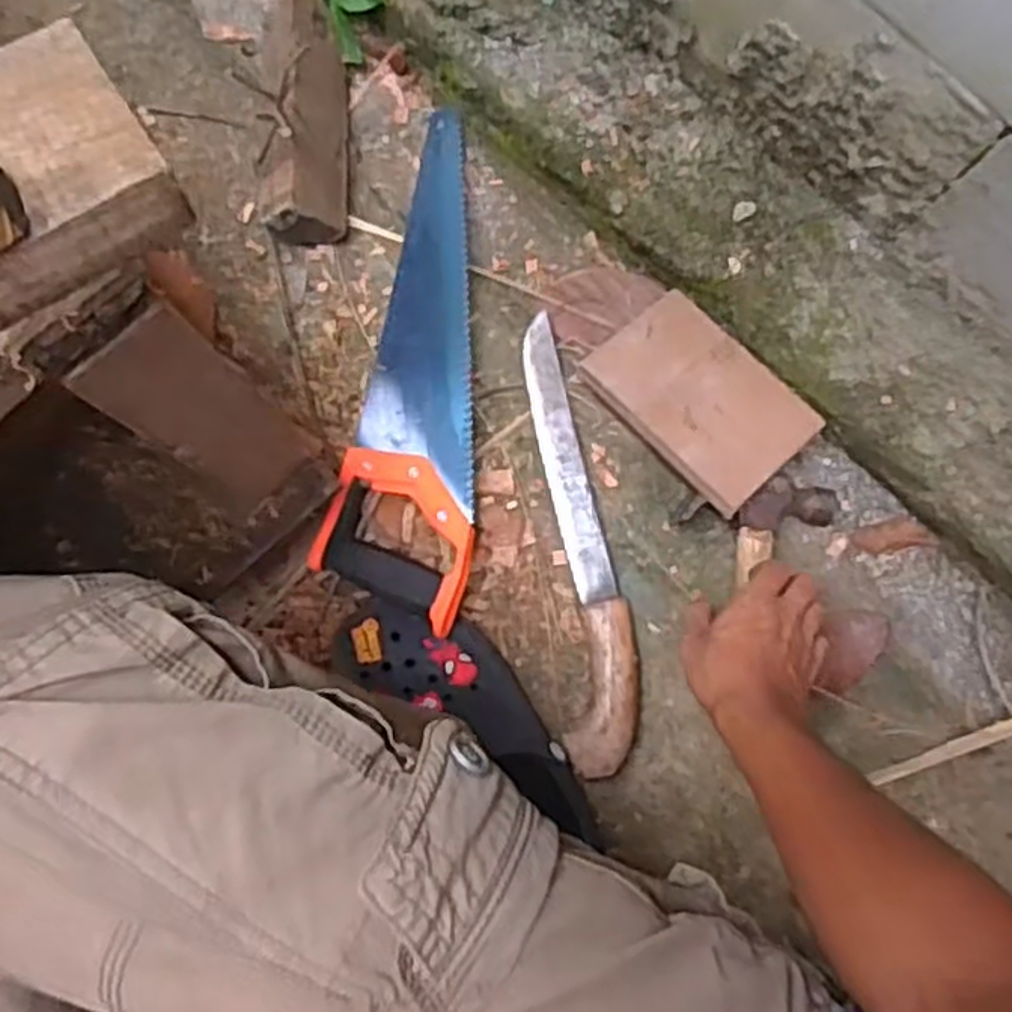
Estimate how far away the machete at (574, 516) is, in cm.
76.1
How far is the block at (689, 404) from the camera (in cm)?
76.4
